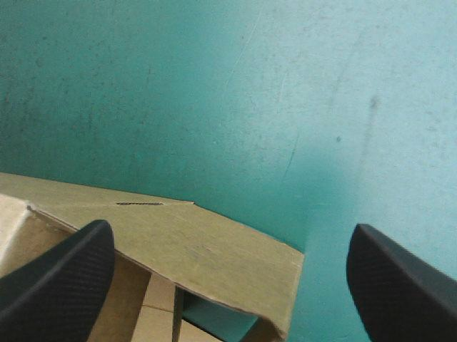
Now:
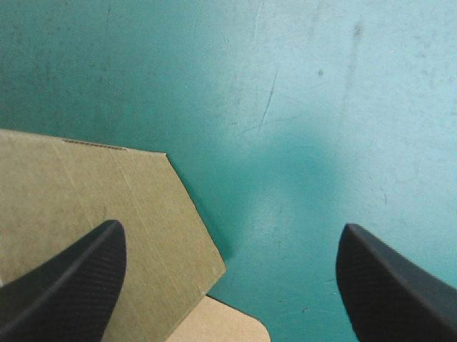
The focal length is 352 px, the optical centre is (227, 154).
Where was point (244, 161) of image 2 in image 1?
[265, 214]
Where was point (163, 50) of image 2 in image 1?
[195, 109]
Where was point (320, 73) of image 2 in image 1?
[338, 139]
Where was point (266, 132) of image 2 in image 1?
[287, 188]
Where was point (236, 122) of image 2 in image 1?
[259, 178]
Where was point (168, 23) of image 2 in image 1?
[202, 86]
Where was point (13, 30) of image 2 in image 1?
[61, 82]
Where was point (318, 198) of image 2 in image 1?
[333, 254]
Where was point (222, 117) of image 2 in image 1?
[246, 172]
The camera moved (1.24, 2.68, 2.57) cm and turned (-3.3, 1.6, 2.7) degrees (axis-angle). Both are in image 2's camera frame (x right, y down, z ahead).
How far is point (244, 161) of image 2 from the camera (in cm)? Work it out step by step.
Same point in image 1: (265, 214)
Lens distortion: small
With the camera's turn undone = (265, 214) rotated by (3.3, -1.6, -2.7) degrees = (257, 192)
Parallax in y = 192 - 161 = 31 px
Pixels from centre = 192 - 154 = 38 px
Depth = (focal length * move down - pixels from centre * move ahead) / parallax = (352 * 2.68 - 38 * 2.57) / 31 = (943.36 - 97.66) / 31 = 845.7 / 31 = 27.3 cm
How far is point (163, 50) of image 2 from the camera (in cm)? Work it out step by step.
Same point in image 1: (195, 109)
Lens distortion: small
With the camera's turn undone = (195, 109) rotated by (3.3, -1.6, -2.7) degrees = (182, 90)
Parallax in y = 90 - 50 = 40 px
Pixels from centre = 90 - 154 = -64 px
Depth = (focal length * move down - pixels from centre * move ahead) / parallax = (352 * 2.68 - (-64) * 2.57) / 40 = (943.36 - (-164.48)) / 40 = 1107.84 / 40 = 27.7 cm
